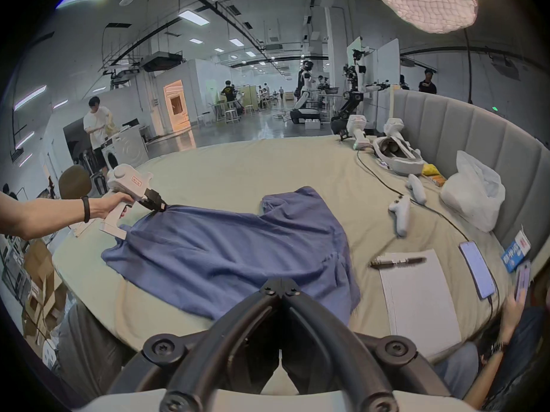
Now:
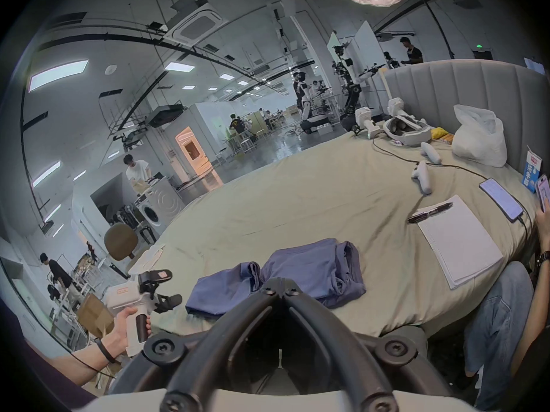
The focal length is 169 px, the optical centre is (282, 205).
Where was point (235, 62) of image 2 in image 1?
[251, 32]
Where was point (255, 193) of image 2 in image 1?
[212, 170]
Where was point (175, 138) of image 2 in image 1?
[164, 88]
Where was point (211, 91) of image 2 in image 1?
[216, 52]
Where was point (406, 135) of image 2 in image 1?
[396, 160]
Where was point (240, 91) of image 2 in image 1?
[245, 61]
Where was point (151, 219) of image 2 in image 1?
[111, 167]
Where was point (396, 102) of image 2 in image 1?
[395, 123]
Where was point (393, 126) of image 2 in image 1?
[384, 145]
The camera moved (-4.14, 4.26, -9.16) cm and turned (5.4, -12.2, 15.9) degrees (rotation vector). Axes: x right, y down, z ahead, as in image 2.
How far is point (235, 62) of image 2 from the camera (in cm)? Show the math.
In image 1: (251, 32)
Lens distortion: too large to triangulate
Estimated depth ≈ 560.5 cm
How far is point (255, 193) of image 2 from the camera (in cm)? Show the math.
In image 1: (212, 170)
Lens distortion: small
With the camera's turn undone = (212, 170) rotated by (-5.4, 12.2, -15.9) degrees = (247, 202)
Shift in y = 202 - 193 = 9 px, too small to triangulate
Estimated depth ≈ 86.1 cm
